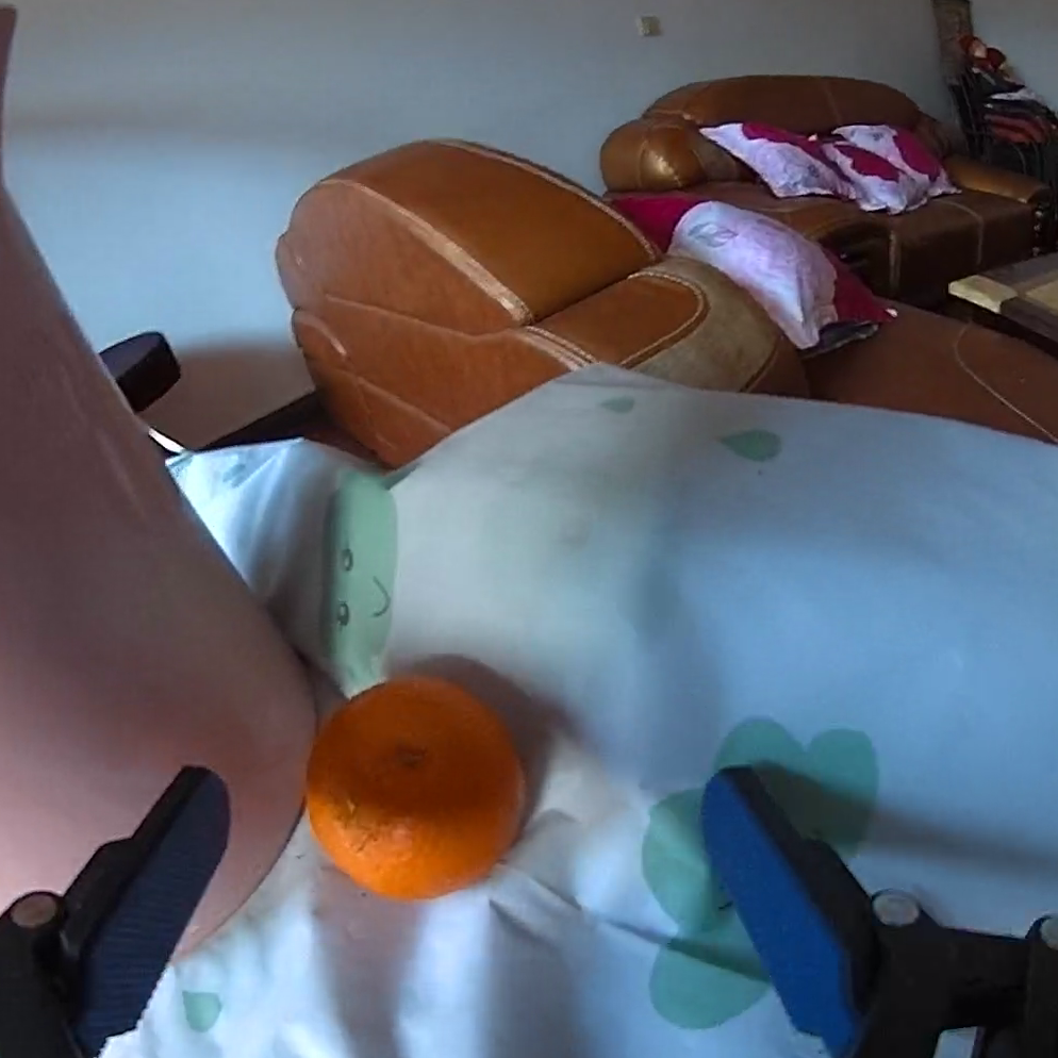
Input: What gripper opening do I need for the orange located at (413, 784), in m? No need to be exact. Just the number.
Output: 0.04
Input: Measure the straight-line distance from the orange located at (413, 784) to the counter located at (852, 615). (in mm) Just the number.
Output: 80
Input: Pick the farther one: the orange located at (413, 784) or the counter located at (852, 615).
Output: orange
